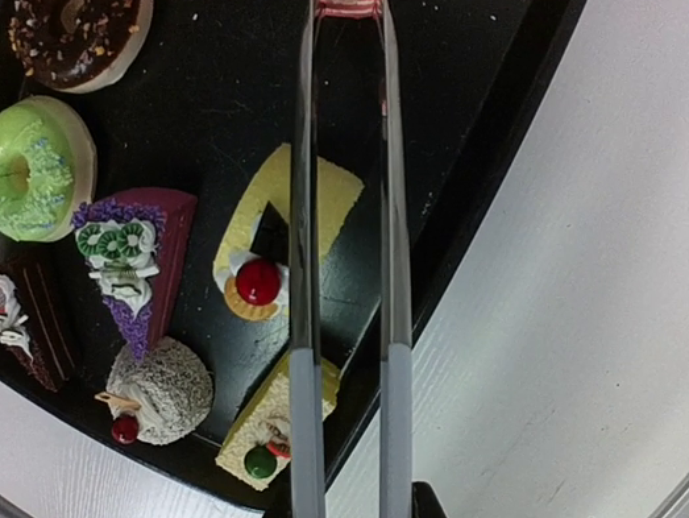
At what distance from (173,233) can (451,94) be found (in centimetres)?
12.4

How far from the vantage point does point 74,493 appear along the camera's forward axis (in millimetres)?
261

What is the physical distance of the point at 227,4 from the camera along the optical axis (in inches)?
6.55

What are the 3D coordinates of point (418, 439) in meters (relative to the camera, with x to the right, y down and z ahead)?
(0.038, 0.092, 0.218)

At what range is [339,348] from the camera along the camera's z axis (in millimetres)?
205

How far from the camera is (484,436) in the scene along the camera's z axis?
21.4cm

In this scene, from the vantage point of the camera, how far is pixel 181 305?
0.206 metres

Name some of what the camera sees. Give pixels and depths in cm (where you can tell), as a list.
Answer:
- chocolate donut (77, 12): 15.4 cm
- green donut (27, 168)
- yellow slice (281, 230)
- black tray (221, 91): 17.7 cm

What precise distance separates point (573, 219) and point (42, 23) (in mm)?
244

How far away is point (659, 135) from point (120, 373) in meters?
0.271

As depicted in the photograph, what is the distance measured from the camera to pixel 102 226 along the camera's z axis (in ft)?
0.524

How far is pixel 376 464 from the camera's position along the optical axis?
22.4cm

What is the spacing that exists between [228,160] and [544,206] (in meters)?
0.136

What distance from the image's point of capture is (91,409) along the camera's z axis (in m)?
0.216

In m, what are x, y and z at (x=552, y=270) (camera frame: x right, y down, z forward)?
(0.092, 0.005, 0.187)

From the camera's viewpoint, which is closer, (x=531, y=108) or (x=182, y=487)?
(x=531, y=108)

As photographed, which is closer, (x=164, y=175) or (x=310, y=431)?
(x=310, y=431)

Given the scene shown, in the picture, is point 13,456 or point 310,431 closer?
point 310,431
